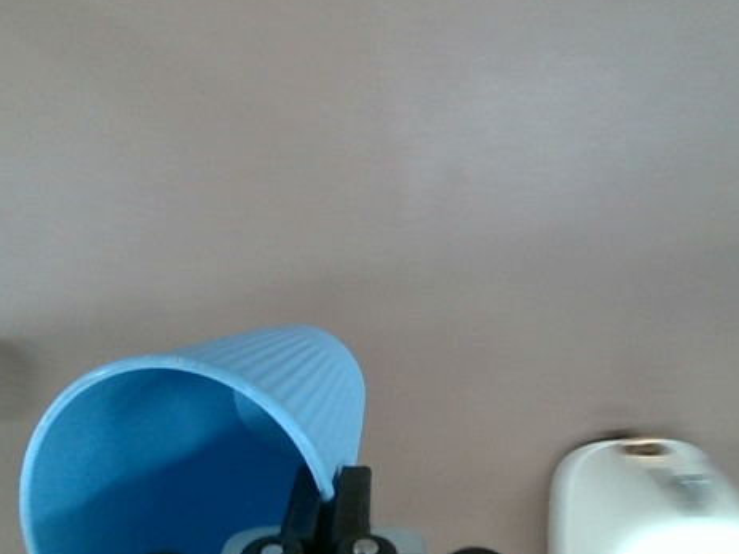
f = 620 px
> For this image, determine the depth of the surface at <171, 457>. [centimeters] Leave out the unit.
20.9
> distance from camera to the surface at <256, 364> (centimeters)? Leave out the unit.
16.4
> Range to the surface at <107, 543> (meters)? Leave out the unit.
0.174
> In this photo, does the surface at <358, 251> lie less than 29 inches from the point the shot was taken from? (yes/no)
yes
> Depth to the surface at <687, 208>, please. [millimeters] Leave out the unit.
553
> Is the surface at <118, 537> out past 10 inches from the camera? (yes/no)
no
